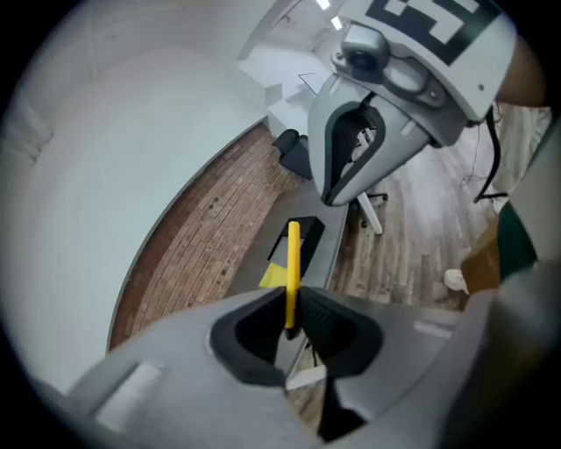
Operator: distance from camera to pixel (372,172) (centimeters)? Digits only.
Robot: 9.0
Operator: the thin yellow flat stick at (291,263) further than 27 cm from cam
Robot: No
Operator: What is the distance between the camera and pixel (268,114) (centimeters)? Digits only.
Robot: 120.1
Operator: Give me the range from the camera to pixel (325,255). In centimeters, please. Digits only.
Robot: 49.4
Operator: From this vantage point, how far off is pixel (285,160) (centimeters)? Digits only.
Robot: 113.9
